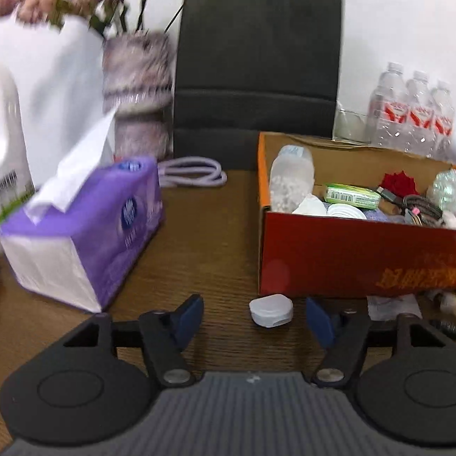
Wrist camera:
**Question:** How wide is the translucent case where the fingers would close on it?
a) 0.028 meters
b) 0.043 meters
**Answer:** a) 0.028 meters

